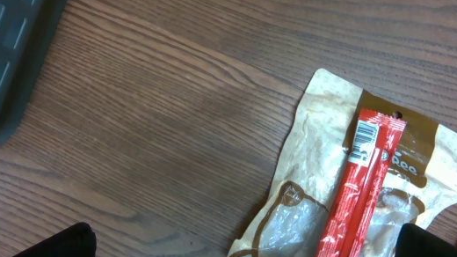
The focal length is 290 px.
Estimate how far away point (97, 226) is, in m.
0.266
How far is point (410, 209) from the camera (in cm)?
22.0
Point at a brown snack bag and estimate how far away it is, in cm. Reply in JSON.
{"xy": [429, 182], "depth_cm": 22.3}
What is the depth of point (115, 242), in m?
0.265
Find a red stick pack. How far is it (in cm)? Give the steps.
Position in the image: (380, 128)
Opposite edges: (338, 189), (376, 201)
Size in the image = √((376 - 338)² + (201 - 189)²) = 40 px
Real size ≈ 2.8 cm
Distance = focal length · real size / size in the image = 290 · 2.8 / 40 = 20.3 cm
